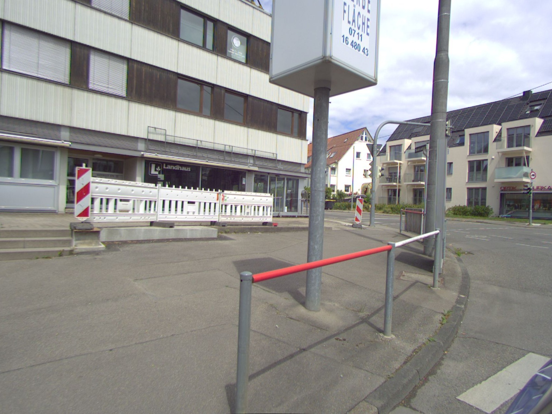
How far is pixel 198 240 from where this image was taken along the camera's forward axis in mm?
8788

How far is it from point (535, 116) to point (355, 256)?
33.2 metres

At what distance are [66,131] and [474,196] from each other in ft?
122

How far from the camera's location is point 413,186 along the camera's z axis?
42.1m

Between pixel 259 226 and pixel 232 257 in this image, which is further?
pixel 259 226

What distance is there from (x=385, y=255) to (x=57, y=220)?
8.84 metres

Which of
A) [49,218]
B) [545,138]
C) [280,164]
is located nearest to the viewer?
[49,218]

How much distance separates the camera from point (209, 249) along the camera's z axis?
25.6 ft

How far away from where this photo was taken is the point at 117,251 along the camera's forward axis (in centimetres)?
706

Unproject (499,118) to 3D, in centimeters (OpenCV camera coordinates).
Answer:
(2349, -892, 3615)

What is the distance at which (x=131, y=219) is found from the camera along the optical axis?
8608 mm

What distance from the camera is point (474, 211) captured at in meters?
34.3

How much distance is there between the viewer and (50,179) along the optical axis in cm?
1229

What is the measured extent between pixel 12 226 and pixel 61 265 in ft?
7.04

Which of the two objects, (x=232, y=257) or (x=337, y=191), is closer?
(x=232, y=257)

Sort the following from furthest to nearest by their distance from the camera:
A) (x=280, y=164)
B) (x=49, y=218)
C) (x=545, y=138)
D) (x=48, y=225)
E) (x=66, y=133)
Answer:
(x=545, y=138), (x=280, y=164), (x=66, y=133), (x=49, y=218), (x=48, y=225)

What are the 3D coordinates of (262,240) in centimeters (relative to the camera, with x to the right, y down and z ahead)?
(-38, 91, 956)

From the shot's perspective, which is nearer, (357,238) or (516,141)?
(357,238)

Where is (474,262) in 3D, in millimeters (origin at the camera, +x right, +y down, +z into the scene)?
(4869, 1315, 8459)

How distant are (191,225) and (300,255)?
12.9ft

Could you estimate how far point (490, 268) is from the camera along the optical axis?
25.3ft

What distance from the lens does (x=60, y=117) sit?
12.1 metres

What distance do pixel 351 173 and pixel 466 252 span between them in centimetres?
5052
